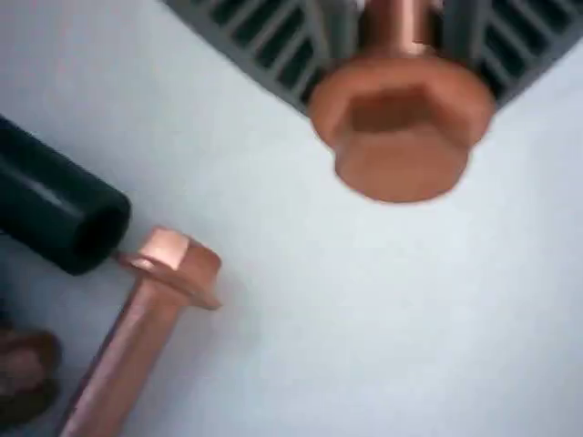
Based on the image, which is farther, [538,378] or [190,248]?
[538,378]

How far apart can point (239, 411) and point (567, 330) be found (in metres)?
0.174

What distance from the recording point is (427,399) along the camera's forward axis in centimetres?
22.5

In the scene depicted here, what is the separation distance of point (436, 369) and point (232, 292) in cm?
11.4

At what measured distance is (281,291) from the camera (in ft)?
0.641

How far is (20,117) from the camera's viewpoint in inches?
6.30

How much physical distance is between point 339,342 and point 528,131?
127mm

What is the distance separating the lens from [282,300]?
198 mm

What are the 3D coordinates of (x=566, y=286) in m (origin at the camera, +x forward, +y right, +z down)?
(0.192, 0.132, 0.034)

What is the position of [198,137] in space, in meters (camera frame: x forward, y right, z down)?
(0.163, -0.033, -0.030)

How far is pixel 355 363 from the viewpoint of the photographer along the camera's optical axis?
215mm

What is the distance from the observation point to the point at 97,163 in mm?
168

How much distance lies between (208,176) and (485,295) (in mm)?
139

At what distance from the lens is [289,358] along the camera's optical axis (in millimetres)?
213

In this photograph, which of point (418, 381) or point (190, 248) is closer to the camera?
point (190, 248)

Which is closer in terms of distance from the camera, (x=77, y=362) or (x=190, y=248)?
(x=190, y=248)

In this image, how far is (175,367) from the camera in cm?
21.7
